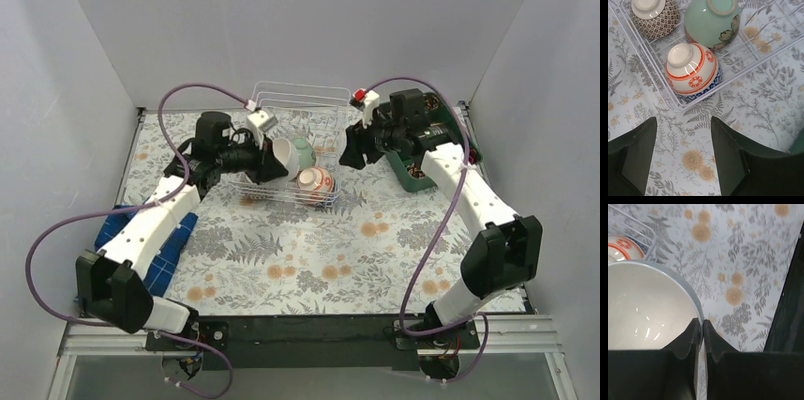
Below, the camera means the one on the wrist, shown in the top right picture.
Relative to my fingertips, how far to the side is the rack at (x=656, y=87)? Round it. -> Left by 0.06m.
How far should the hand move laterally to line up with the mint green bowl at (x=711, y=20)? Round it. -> Right by 0.05m.
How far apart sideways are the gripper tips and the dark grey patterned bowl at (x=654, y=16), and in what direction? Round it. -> Left by 0.06m.
